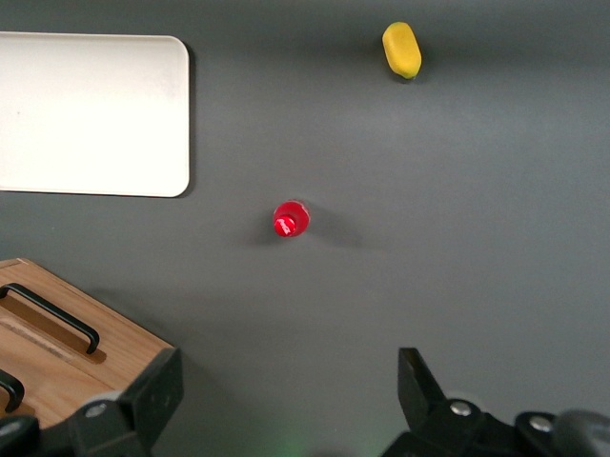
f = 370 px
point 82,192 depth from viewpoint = 65.7 centimeters
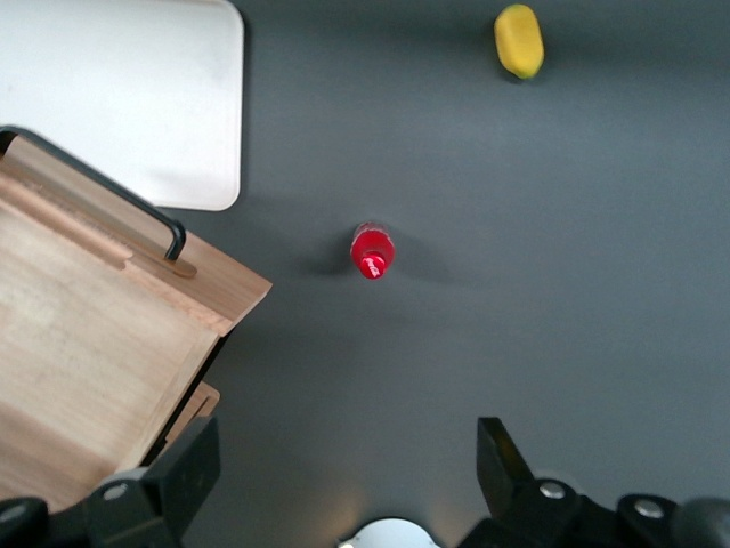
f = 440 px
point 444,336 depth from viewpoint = 67.6 centimeters
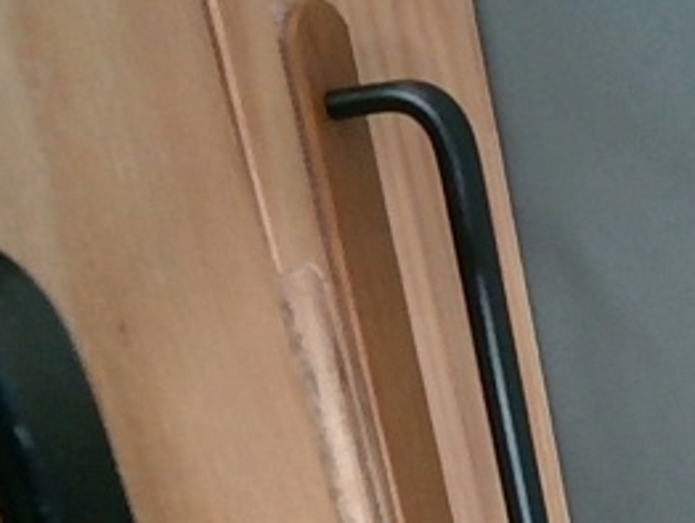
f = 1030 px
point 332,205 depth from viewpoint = 25.0 centimeters
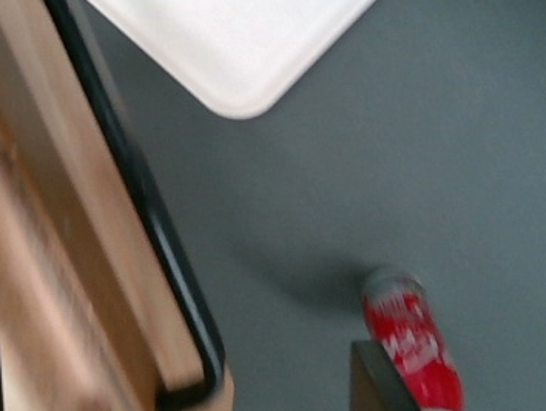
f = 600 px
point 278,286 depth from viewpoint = 51.6 centimeters
